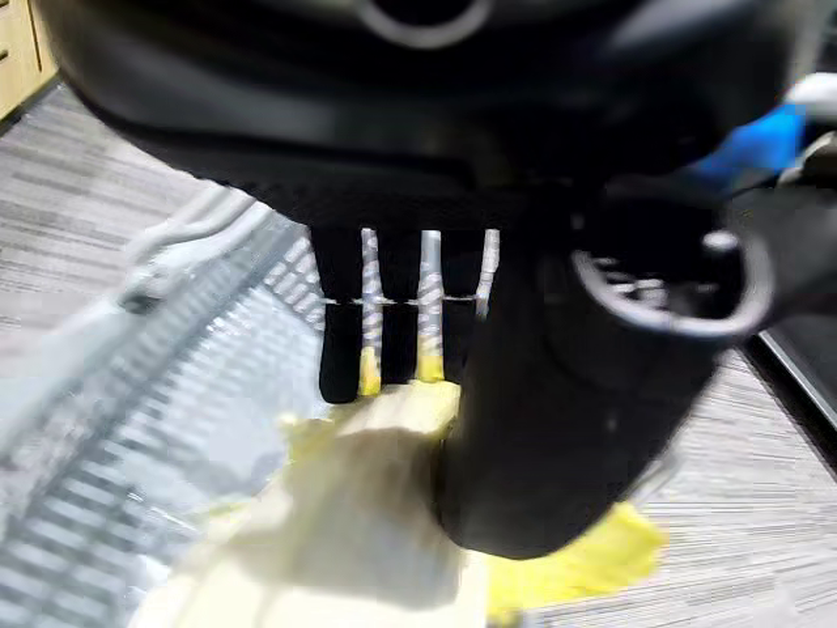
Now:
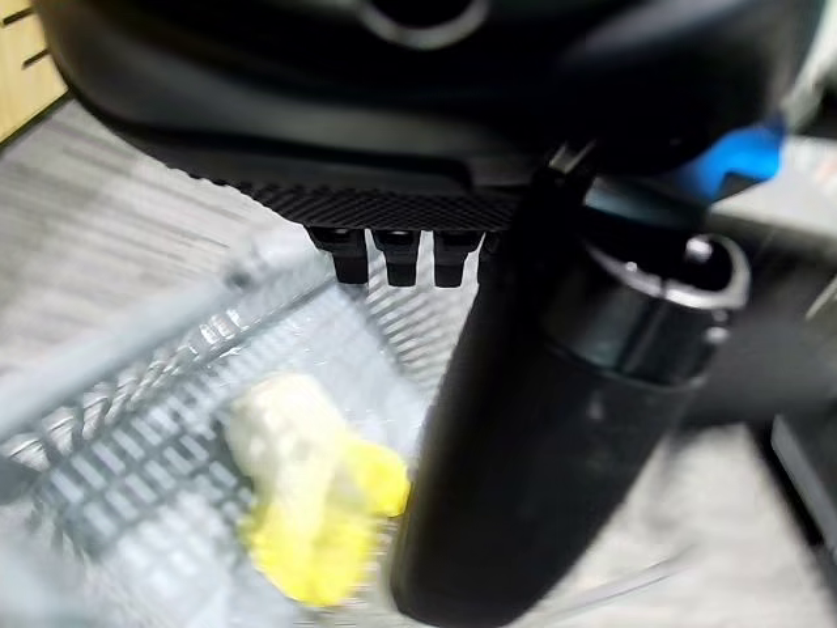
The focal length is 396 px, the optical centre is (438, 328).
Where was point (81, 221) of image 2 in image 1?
[39, 251]
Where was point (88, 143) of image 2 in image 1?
[41, 168]
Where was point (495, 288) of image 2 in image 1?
on the gripper
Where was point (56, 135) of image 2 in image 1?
[7, 163]
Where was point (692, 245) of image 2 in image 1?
on the gripper
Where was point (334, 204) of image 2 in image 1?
on the gripper
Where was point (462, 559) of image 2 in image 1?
on the gripper
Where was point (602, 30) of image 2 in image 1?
on the gripper
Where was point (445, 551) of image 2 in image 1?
on the gripper
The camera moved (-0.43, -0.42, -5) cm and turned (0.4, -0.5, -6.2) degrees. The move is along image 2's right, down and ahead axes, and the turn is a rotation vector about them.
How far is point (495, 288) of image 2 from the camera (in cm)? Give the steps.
In image 1: it moves with the camera, so can't triangulate
Depth ≈ 6.0 cm
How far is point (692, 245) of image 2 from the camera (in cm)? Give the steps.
In image 1: it moves with the camera, so can't triangulate
Depth ≈ 5.2 cm
